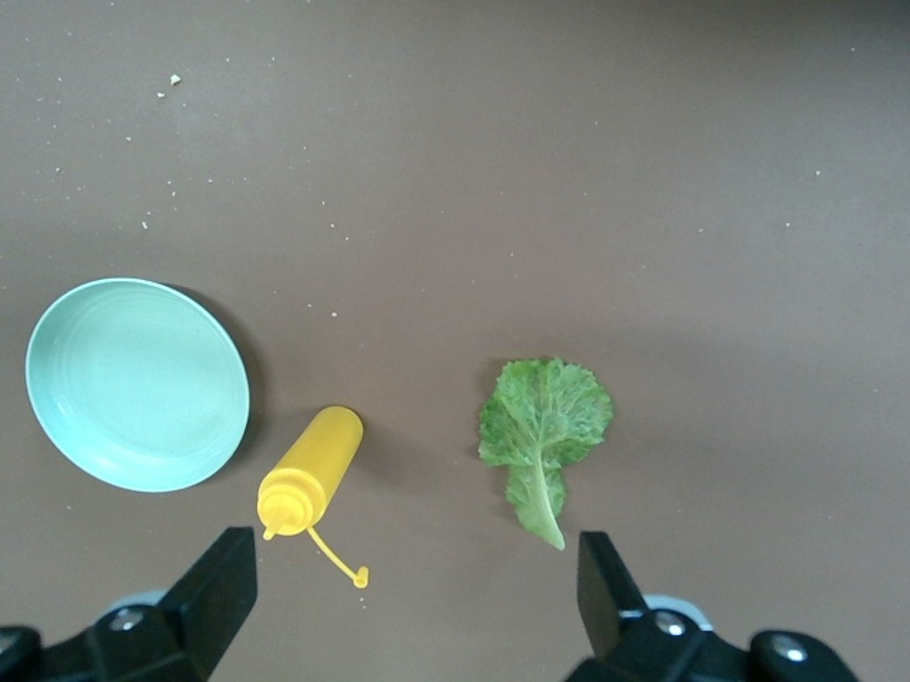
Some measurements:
Query: Swiping the yellow squeeze bottle located at (299, 489) away from the gripper: right or left, from the camera's view?
Result: left
Query: Ignoring the half of the frame that the yellow squeeze bottle located at (299, 489) is in, which half remains to look at, right or left?
Result: right
